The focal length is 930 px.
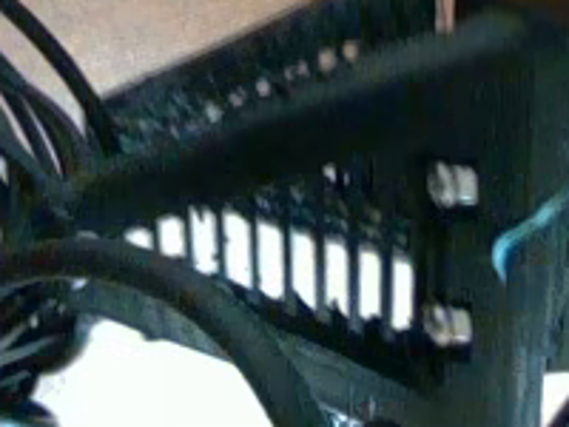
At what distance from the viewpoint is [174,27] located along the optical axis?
375 mm

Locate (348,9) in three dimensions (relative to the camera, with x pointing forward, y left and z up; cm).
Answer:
(17.9, -1.3, 4.0)

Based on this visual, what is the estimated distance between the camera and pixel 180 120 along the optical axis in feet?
0.612

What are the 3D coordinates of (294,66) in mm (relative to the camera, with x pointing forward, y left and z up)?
(182, -2, 29)

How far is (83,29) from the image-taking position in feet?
1.134

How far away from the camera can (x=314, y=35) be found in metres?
0.180

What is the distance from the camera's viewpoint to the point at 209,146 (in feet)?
0.441

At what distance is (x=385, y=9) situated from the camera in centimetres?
17.8

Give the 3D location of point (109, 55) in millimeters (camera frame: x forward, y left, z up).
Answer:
(355, 66, 61)

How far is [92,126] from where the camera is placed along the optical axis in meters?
0.192

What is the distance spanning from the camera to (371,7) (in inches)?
7.03

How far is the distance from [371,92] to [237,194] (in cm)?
2.6

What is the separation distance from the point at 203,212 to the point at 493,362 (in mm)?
48

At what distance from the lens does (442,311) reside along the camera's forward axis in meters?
0.133
